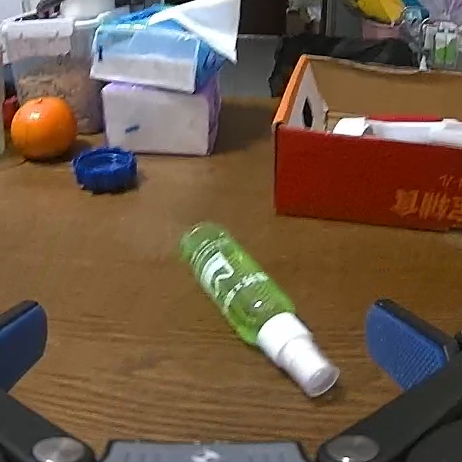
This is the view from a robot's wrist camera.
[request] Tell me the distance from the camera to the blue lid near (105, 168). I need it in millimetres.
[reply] approx. 400 millimetres
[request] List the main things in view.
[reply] There is a green bottle with a white cap, an orange fruit, a blue lid, a red box, tissue packs, a clear plastic container and two gripper fingers on a wooden table.
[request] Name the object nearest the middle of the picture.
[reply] It is a clear green bottle with a white cap, lying on its side.
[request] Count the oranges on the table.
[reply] One orange.
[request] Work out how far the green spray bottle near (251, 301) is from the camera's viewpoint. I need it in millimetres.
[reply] approx. 247 millimetres
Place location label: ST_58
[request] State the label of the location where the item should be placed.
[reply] The item should be placed at ST_58.
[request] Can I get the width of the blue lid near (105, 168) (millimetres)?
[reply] approx. 53 millimetres
